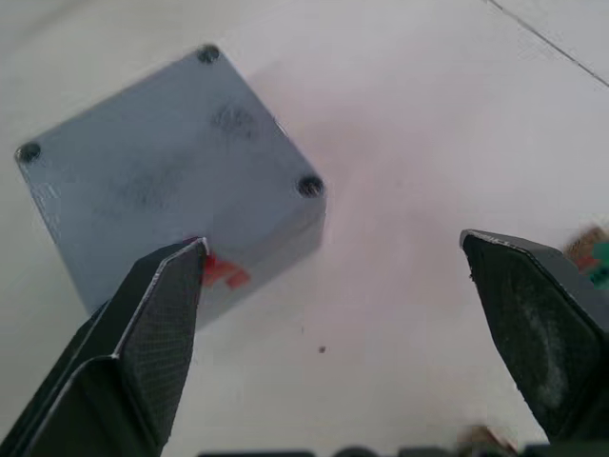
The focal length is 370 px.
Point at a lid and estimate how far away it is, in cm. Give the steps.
Pixel: (162, 196)
Edge pixels: (64, 260), (288, 138)
Span in the image = sqrt((288 - 64)^2 + (260 - 138)^2) = 255 px
Actual span: about 7.6 cm
Depth = focal length * actual span / span in the image = 370 * 7.6 / 255 = 11.0 cm
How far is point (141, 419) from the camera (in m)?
0.063
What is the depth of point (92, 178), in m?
0.116
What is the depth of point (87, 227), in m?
0.110
